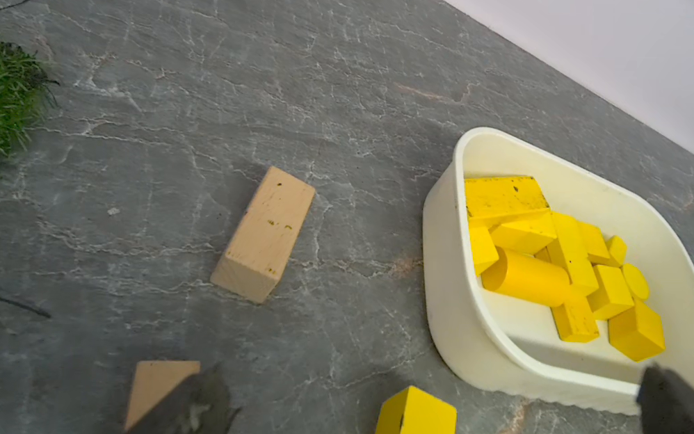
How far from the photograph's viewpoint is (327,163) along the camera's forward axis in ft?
1.10

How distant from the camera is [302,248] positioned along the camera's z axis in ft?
0.97

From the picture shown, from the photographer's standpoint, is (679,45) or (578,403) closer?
(578,403)

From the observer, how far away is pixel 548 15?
571mm

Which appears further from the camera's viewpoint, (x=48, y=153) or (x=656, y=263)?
(x=656, y=263)

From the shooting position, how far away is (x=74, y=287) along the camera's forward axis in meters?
0.24

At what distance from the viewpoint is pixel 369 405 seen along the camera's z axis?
0.886 feet

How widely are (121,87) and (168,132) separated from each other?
0.04 meters

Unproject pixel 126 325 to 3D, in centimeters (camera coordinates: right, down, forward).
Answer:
(-9.7, 4.3, 24.0)

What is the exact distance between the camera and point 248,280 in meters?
0.25

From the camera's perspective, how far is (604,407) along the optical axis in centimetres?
31.4

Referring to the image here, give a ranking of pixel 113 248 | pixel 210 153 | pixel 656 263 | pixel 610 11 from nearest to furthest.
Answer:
pixel 113 248 → pixel 210 153 → pixel 656 263 → pixel 610 11

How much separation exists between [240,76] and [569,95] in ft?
1.46

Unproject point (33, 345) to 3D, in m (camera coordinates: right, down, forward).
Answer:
(-0.124, 0.045, 0.223)

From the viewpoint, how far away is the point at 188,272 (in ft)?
0.86

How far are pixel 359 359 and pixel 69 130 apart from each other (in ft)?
0.63

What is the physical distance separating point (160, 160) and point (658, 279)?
1.292ft

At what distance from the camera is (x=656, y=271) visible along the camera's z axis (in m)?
0.38

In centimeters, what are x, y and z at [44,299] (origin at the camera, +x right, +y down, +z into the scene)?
(-12.7, 3.0, 23.2)

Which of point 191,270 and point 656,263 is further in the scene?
point 656,263

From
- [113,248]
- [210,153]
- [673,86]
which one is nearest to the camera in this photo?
[113,248]

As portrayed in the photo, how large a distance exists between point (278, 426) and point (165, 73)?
20.7 cm

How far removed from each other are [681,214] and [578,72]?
23.0 centimetres
